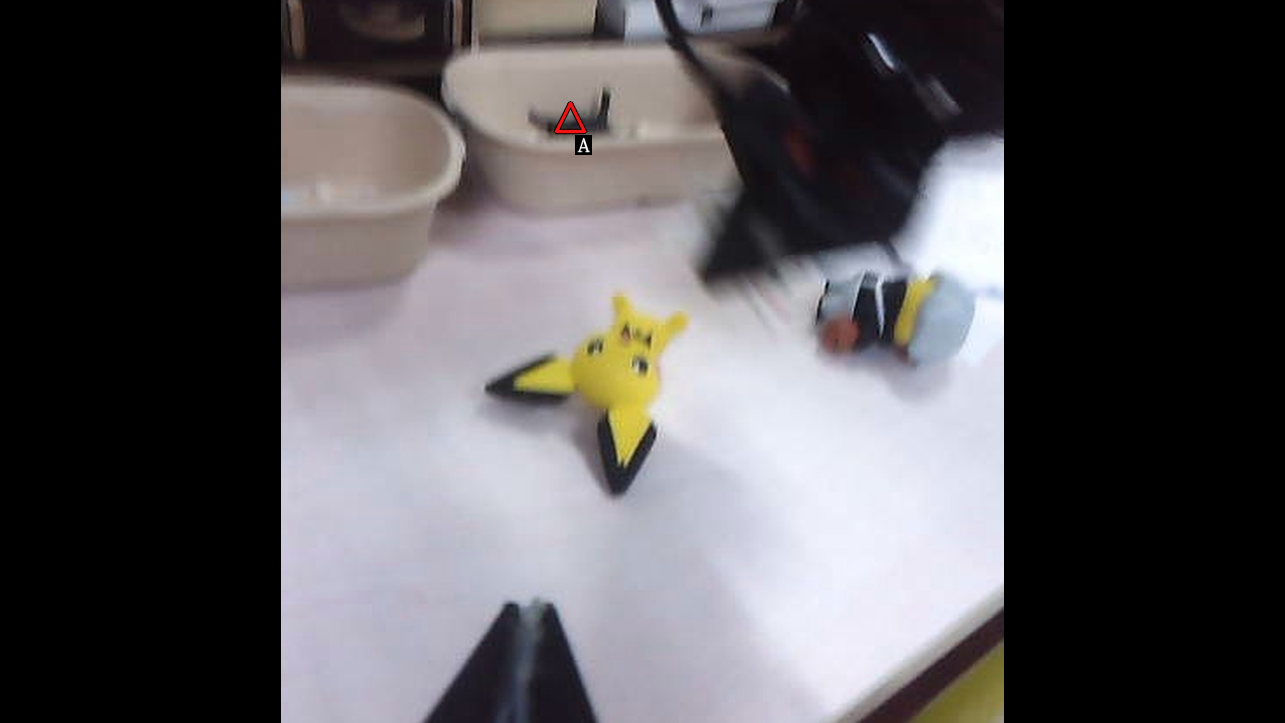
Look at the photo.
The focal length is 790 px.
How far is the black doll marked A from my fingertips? Roughly 40.0 cm
